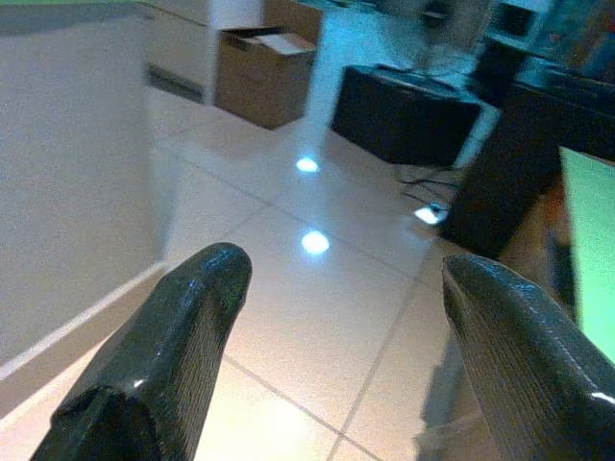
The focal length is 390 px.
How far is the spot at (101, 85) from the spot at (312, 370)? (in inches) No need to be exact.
26 in
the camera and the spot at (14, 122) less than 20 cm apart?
no
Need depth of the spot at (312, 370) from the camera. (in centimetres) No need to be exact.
84 cm
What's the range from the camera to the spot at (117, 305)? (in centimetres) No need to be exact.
81 cm
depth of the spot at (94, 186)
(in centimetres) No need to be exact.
64 cm
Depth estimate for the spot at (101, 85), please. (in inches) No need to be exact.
22 in
